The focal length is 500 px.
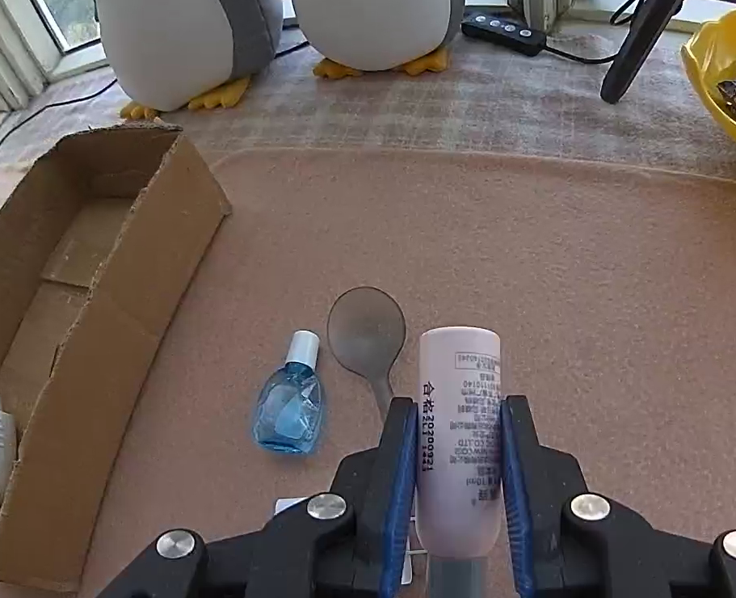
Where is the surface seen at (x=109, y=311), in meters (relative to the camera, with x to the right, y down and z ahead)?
(-0.126, 0.007, 0.218)

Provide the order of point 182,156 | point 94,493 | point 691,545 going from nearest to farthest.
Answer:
1. point 691,545
2. point 94,493
3. point 182,156

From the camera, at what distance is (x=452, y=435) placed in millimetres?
109

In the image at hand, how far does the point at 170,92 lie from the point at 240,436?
0.305 m

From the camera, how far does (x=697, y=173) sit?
0.229 metres

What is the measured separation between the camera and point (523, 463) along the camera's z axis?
8.8 centimetres

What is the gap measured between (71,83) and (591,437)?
28.25 inches

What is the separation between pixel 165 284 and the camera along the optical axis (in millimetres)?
256

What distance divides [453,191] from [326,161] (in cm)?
8.8

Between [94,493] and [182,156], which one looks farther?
[182,156]

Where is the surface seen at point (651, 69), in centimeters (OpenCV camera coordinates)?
(19.3, -16.4, 28.2)

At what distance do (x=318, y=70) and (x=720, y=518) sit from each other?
38.3 centimetres

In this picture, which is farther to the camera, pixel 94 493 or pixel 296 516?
pixel 94 493

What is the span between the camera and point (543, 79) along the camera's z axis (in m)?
0.299

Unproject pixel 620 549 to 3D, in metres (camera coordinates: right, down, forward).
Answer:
(0.036, 0.039, 0.061)

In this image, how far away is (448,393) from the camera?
113mm

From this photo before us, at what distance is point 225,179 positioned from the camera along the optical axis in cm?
32.1

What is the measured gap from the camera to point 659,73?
0.278 meters

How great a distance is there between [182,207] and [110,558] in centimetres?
18.9

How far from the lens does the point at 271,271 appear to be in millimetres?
267

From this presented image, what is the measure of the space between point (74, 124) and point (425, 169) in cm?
43.7

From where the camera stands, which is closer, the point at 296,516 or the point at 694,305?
the point at 296,516

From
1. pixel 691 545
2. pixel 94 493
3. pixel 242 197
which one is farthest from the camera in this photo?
pixel 242 197
